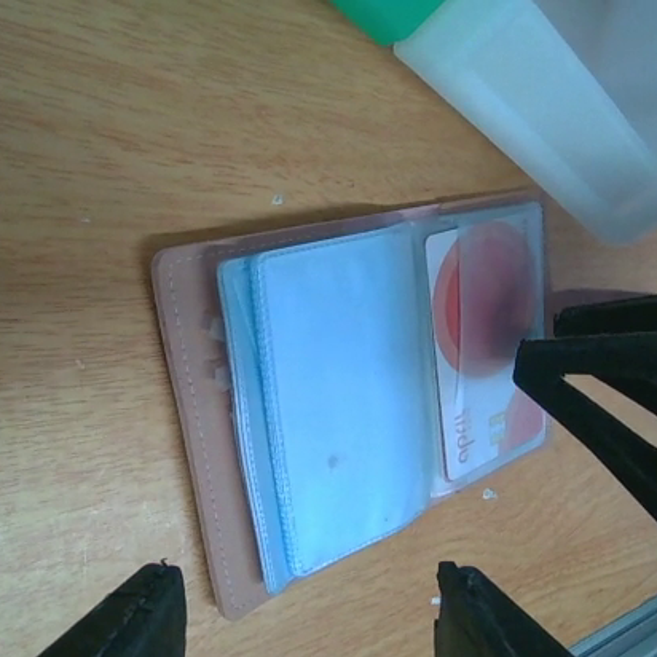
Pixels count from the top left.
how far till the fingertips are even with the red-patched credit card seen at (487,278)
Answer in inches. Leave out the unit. 5.4
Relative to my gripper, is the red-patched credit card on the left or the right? right
